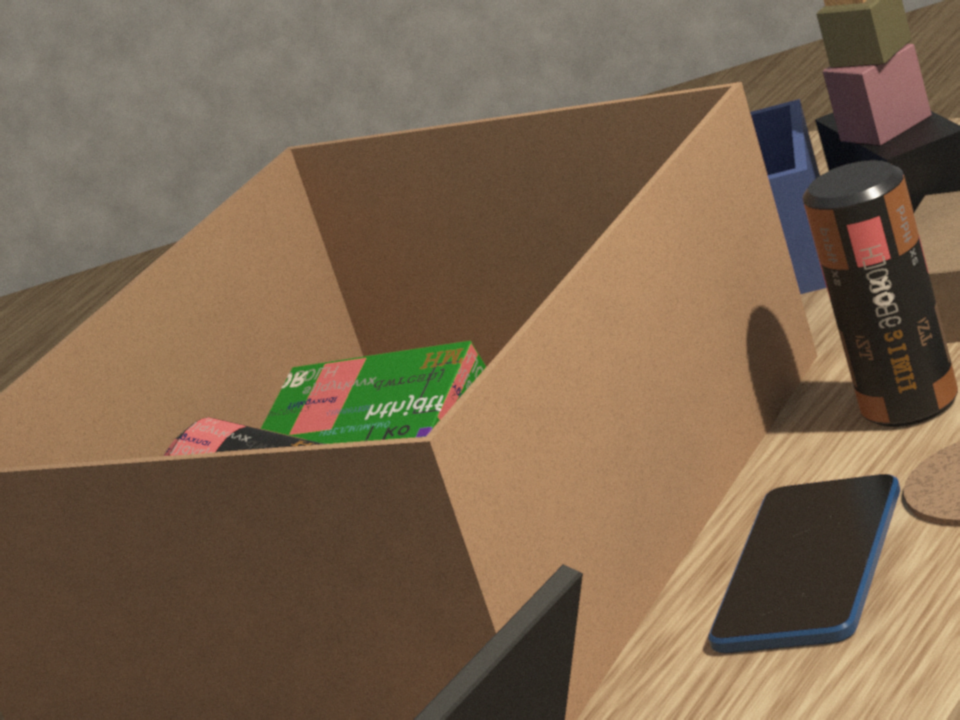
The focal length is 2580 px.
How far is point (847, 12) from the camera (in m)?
1.520
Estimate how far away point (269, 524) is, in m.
1.159
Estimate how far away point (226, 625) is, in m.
1.201
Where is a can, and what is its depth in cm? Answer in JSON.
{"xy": [881, 293], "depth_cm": 132.6}
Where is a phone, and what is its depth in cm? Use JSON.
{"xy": [806, 565], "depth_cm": 124.0}
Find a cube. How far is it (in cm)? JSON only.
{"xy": [863, 32], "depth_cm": 152.0}
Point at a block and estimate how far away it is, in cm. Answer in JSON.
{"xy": [878, 98], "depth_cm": 153.2}
